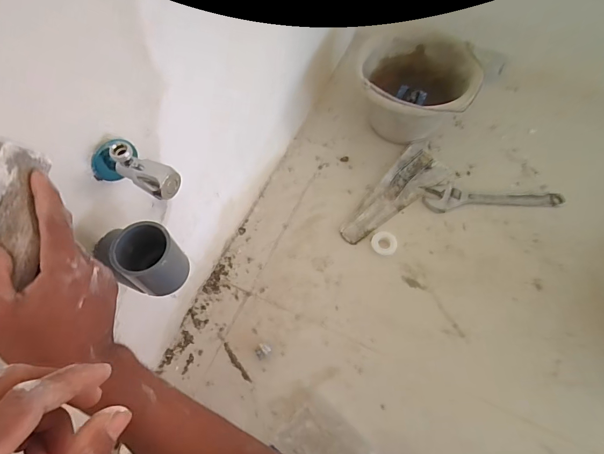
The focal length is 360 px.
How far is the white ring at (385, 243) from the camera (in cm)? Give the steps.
Opposite edges: (370, 243), (397, 243)
Real size across the view ≈ 5.5 cm
Size in pixels = 397 - 370 = 27 px
Depth = focal length · real size / size in pixels = 360 · 5.5 / 27 = 73.3 cm
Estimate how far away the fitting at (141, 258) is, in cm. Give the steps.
Opposite edges: (114, 229), (176, 291)
Real size across the view ≈ 8.9 cm
Size in pixels = √((176 - 114)² + (291 - 229)²) = 88 px
Depth = focal length · real size / size in pixels = 360 · 8.9 / 88 = 36.4 cm
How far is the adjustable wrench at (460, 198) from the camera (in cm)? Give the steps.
Opposite edges: (422, 202), (561, 194)
Real size across the view ≈ 30.3 cm
Size in pixels = √((561 - 422)² + (202 - 194)²) = 139 px
Depth = focal length · real size / size in pixels = 360 · 30.3 / 139 = 78.5 cm
